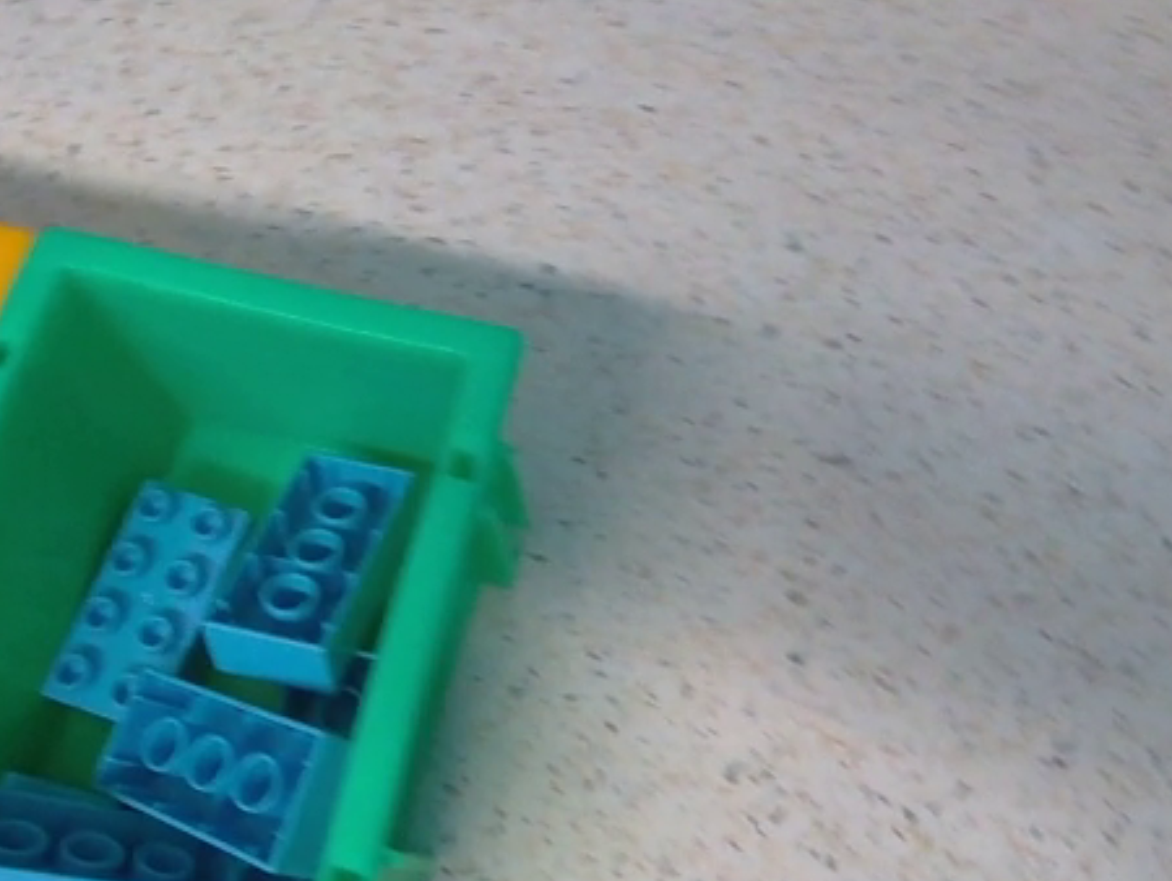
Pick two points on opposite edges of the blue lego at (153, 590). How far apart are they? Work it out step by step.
Actual size ≈ 6.3 cm
Opposite edges: (95, 714), (199, 495)
Size in the image = sqrt((199 - 95)^2 + (714 - 495)^2) = 242 px
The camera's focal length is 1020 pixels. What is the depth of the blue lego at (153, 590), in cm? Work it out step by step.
Distance from the camera = focal length * actual size / size in the image = 1020 * 6.3 / 242 = 26.6 cm
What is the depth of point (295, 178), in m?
0.336
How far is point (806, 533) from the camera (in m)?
0.294
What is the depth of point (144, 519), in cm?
27.4
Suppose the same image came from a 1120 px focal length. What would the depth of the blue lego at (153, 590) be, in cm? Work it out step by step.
Distance from the camera = focal length * actual size / size in the image = 1120 * 6.3 / 242 = 29.2 cm
